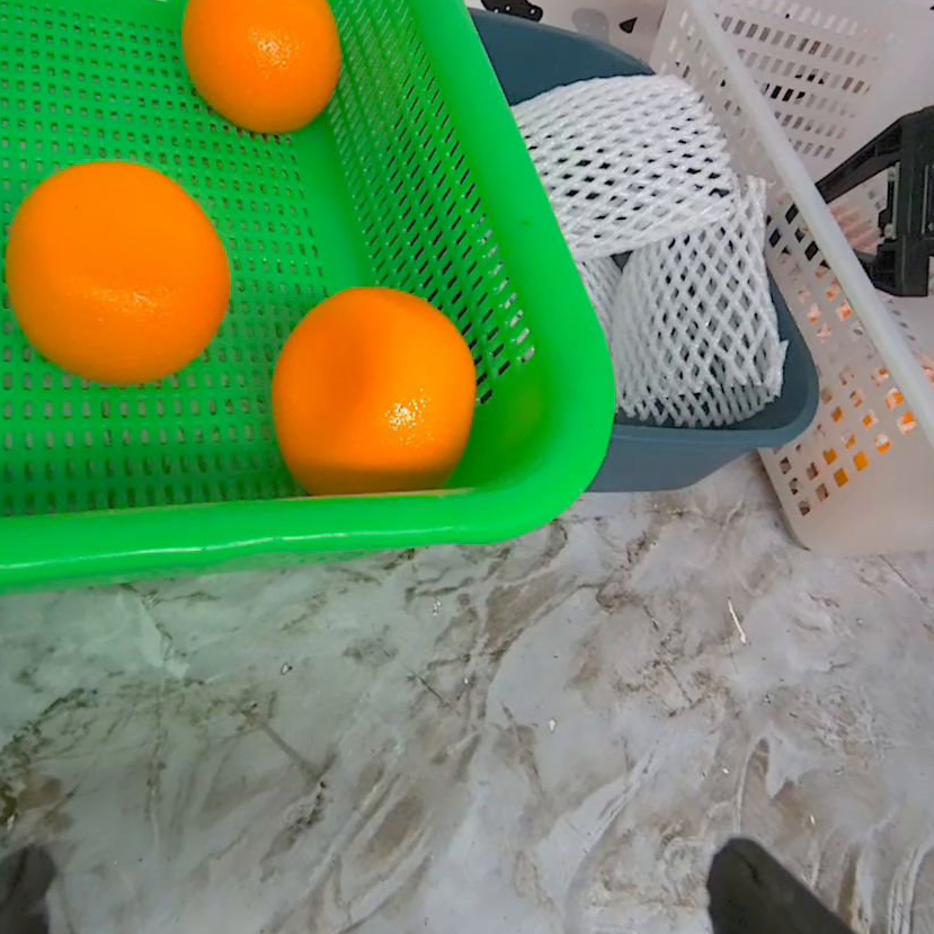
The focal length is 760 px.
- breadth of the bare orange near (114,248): 2.8 in
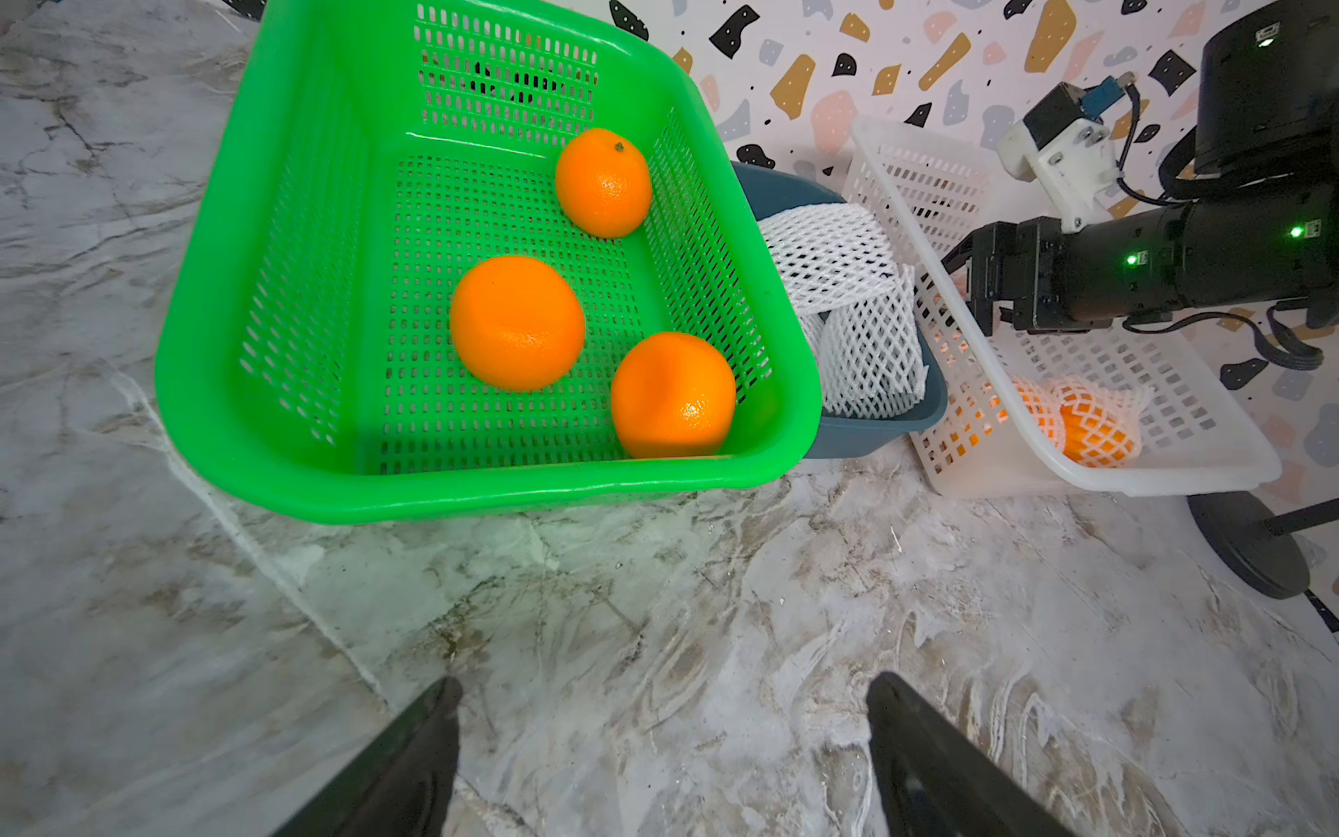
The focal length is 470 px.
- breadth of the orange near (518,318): 2.8 in
